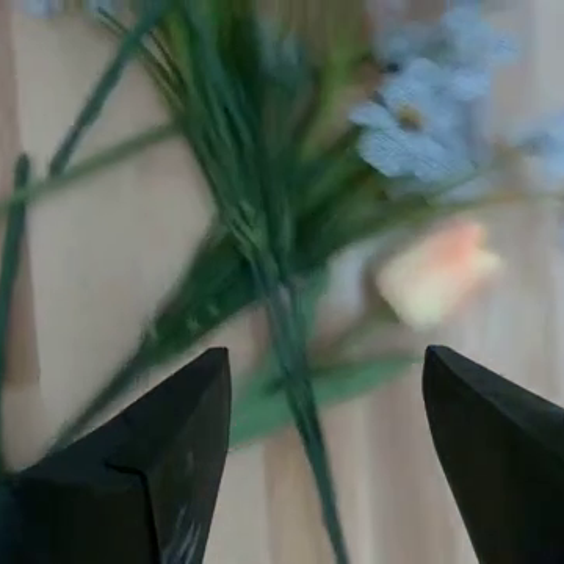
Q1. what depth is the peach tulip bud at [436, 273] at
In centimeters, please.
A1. 18.8 cm.

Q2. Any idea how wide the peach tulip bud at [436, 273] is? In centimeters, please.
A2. 2.9 cm.

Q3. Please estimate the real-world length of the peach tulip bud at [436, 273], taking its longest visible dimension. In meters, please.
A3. 0.044 m.

